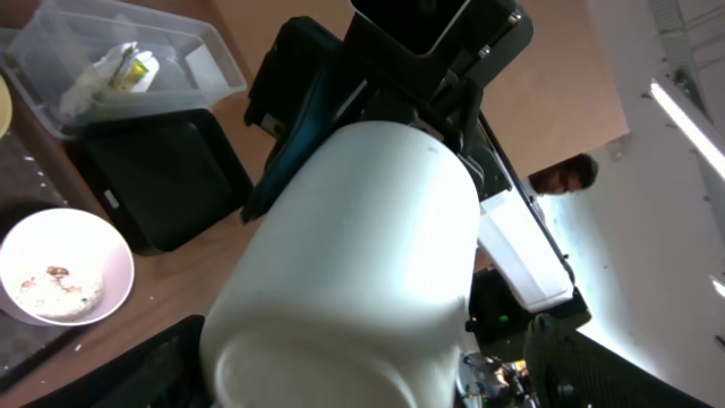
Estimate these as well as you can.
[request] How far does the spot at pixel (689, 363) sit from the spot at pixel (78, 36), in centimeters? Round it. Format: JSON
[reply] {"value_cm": 517}
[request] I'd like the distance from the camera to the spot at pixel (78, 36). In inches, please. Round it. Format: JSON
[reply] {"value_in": 19}
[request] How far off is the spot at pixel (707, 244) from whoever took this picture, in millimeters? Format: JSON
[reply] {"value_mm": 3357}
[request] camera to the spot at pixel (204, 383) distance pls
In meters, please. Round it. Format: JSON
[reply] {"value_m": 0.09}
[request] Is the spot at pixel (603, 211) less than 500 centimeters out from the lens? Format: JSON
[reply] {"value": true}
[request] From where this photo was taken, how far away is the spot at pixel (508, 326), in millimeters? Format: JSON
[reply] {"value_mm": 396}
